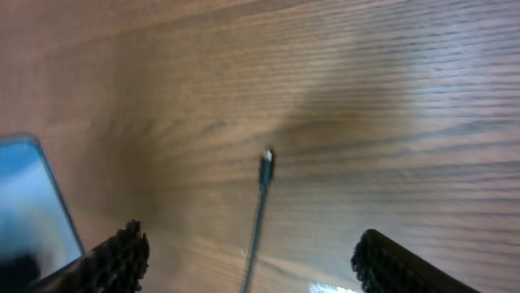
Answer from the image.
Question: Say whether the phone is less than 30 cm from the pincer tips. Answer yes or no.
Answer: Yes

